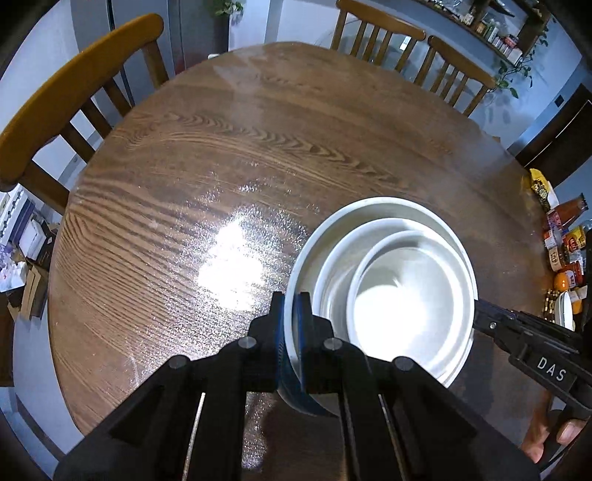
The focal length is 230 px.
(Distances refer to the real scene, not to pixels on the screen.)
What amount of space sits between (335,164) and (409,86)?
0.405 meters

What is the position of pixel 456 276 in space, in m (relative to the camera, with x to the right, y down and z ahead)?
(0.111, 0.024, 0.129)

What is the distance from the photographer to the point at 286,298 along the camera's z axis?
113mm

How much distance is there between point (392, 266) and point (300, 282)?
60mm

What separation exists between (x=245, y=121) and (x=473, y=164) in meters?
0.424

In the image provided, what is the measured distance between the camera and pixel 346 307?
11.2 cm

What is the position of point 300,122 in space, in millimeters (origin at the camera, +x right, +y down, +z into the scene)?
(5, -158, 272)

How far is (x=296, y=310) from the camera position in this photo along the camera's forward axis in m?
0.108

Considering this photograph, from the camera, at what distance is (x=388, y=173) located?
26.3 centimetres

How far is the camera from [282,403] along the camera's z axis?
5.89 inches

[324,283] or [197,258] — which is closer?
[324,283]

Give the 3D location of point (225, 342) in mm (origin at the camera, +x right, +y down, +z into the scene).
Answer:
(-58, 80, 163)

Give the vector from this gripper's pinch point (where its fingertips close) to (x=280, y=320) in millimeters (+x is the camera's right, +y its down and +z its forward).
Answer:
(-7, 0, -35)

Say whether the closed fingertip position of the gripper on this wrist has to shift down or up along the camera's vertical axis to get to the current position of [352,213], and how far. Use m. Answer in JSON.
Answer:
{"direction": "up", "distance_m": 0.052}

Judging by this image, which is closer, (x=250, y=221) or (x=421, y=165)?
(x=250, y=221)

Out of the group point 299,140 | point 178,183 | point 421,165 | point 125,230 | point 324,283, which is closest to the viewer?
point 324,283

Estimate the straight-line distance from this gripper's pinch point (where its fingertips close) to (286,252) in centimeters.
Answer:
7.5

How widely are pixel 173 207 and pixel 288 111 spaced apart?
20.0 cm

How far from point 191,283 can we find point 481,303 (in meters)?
0.227

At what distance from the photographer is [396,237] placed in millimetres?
125

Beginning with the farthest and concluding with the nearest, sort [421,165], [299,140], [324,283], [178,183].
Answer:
[421,165] > [299,140] > [178,183] > [324,283]

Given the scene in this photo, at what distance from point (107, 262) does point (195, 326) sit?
0.114 metres

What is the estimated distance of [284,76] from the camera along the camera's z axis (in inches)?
12.61

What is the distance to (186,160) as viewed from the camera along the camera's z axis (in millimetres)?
221

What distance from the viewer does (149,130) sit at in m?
0.232

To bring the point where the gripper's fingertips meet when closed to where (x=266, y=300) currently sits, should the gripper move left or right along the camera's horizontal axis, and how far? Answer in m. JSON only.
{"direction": "left", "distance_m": 0.025}

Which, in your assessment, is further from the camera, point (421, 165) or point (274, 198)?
point (421, 165)
